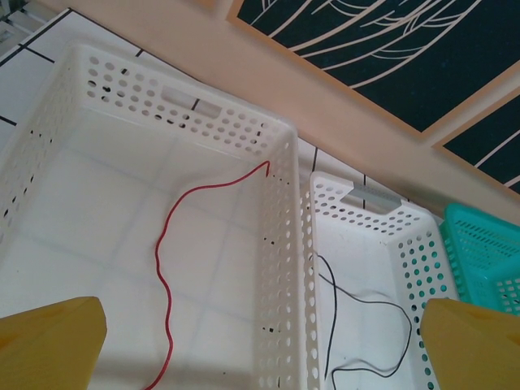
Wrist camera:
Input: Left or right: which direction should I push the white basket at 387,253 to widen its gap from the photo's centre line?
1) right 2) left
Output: 1
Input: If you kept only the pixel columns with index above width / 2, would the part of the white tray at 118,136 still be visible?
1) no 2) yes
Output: 1
